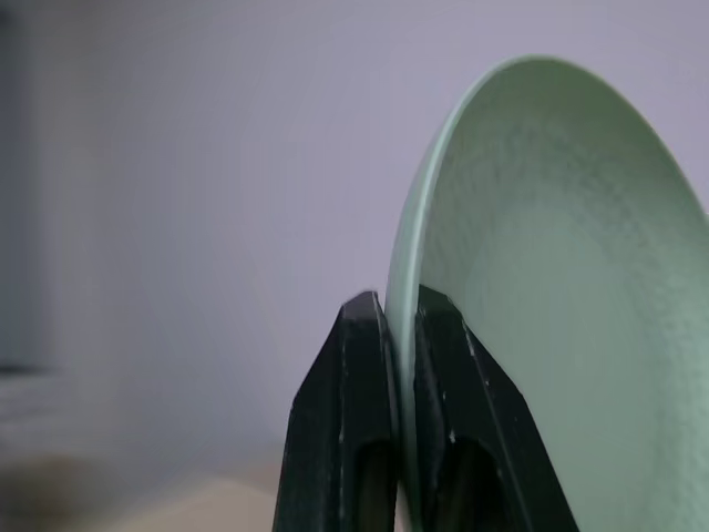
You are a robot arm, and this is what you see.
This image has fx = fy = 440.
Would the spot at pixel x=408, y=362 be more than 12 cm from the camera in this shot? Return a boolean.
False
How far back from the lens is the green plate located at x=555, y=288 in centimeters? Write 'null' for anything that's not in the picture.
14.6
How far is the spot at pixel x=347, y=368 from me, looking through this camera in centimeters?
6.5
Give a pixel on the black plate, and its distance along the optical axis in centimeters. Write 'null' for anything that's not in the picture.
null
